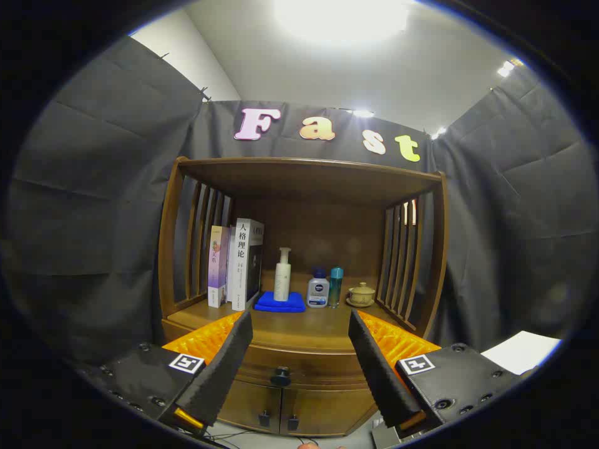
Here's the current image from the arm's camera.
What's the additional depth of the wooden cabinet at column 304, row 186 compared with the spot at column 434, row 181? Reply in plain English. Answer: Along the optical axis, the wooden cabinet at column 304, row 186 lies beyond the spot at column 434, row 181 by 15.0cm.
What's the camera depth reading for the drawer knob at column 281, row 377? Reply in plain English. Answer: In this image, the depth of the drawer knob at column 281, row 377 is roughly 28.3cm.
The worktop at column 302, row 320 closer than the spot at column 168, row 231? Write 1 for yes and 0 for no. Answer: 0
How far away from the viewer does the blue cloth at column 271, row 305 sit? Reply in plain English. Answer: The z-distance from the camera to the blue cloth at column 271, row 305 is 49.6cm.
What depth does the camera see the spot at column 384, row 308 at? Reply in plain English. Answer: From where the picture was taken, the spot at column 384, row 308 is about 51.8cm away.
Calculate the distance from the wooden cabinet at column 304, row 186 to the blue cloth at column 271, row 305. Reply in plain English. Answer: The distance separating the wooden cabinet at column 304, row 186 and the blue cloth at column 271, row 305 is roughly 35.9cm.
